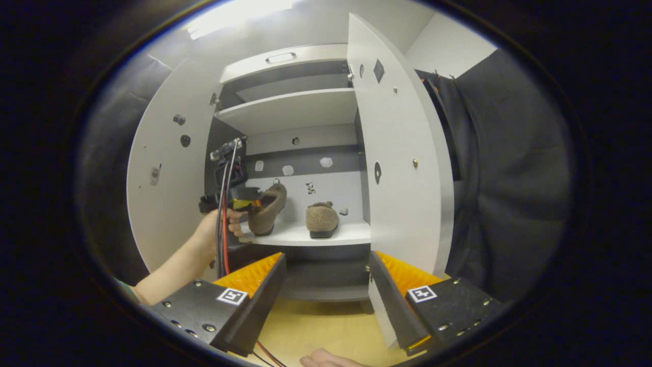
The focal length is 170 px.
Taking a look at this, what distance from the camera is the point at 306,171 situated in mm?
652

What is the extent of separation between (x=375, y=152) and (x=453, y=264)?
1.04 meters

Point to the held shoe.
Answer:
[267, 209]

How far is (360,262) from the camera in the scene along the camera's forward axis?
22.02 inches

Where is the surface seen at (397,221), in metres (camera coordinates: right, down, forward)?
(0.090, 0.050, 0.191)

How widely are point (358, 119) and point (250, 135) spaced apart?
1.619ft

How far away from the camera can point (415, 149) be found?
132mm

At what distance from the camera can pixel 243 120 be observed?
514 millimetres

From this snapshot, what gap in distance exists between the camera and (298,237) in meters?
0.41

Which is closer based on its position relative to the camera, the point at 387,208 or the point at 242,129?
the point at 387,208

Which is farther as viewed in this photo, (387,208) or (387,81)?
(387,208)

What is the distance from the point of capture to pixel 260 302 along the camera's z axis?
0.229 feet

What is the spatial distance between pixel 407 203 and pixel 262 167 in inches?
24.95

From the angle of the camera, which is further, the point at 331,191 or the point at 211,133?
the point at 331,191

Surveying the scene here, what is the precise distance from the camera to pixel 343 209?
0.64 metres

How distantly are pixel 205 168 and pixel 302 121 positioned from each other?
41.6cm

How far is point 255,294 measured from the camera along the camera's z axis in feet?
0.24

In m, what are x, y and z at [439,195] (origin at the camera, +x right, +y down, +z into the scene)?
(0.083, 0.007, 0.100)
